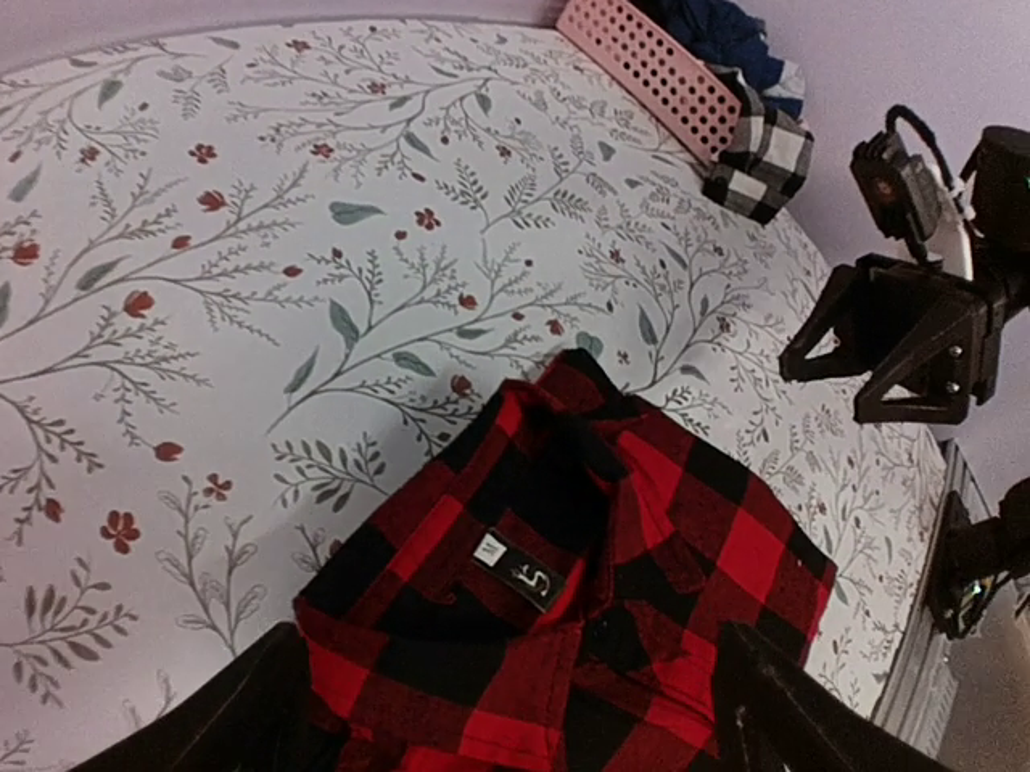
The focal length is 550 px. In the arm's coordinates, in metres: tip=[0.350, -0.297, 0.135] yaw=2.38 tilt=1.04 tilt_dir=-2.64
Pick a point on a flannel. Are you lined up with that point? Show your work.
Flannel: pixel (641, 539)
Spot straight below the gripper: (393, 655)
Error right in the image ≈ 0.107 m
Error up in the image ≈ 0.051 m
Image right, in the arm's axes = (cos(yaw), sin(yaw)) = (cos(2.38), sin(2.38)) = (-0.724, 0.690)
Image up, in the arm's axes = (-sin(yaw), cos(yaw)) = (-0.690, -0.724)
Move = error right × image right + error up × image up = 0.107 × (-0.724, 0.690) + 0.051 × (-0.690, -0.724) = (-0.113, 0.037) m
Goal = tip + move = (0.350, -0.297) + (-0.113, 0.037) = (0.237, -0.260) m
Distance to move = √((-0.113)² + 0.037²) = 0.119 m
Lined up (within 0.02 m)? 0.119 ≥ 0.02, so no
